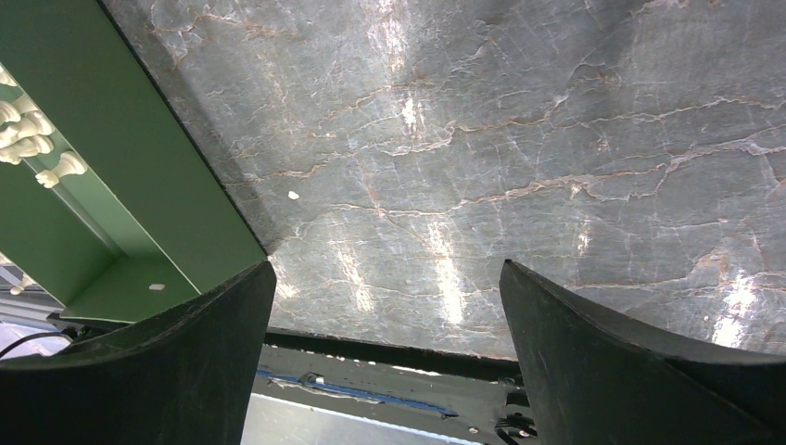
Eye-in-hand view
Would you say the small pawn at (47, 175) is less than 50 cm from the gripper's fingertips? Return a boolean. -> true
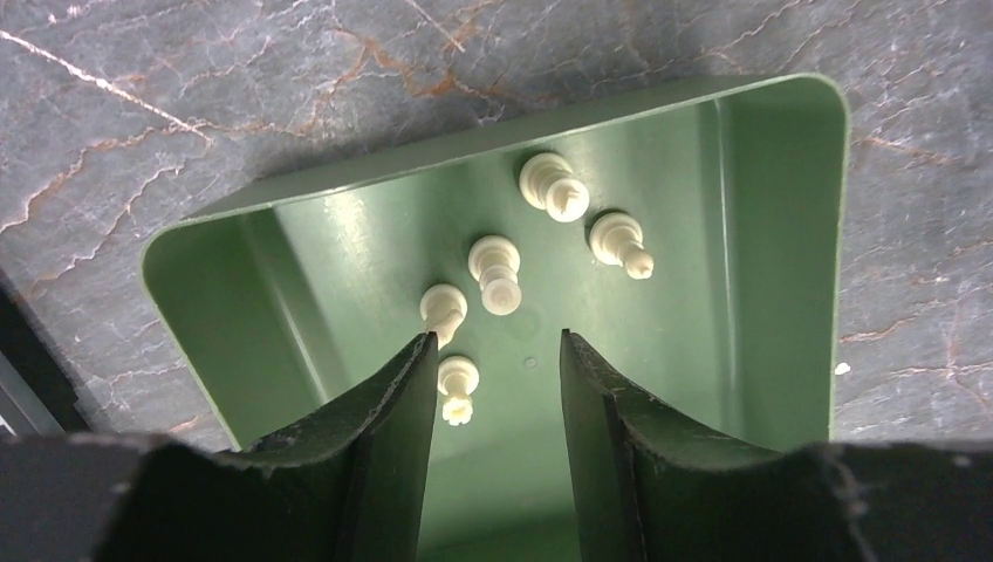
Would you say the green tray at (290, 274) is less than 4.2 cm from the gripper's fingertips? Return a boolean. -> false
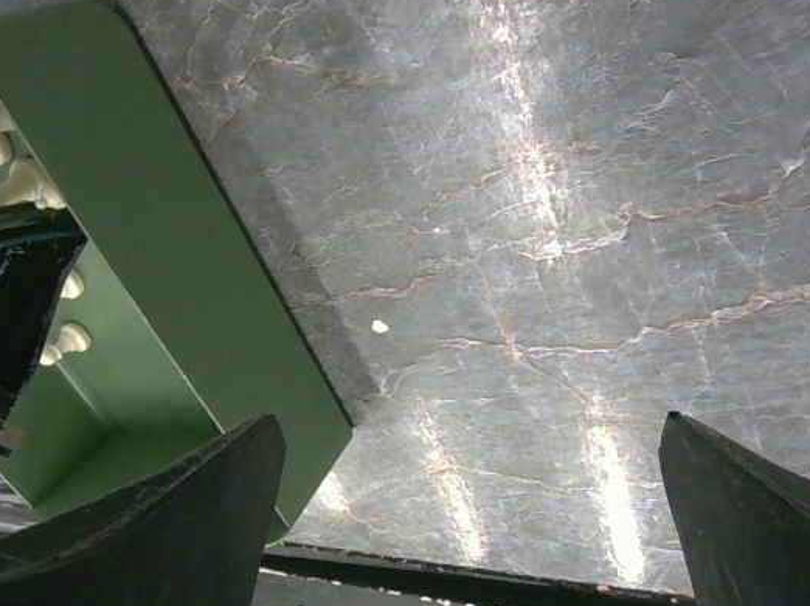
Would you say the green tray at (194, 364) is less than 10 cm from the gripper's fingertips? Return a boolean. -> false
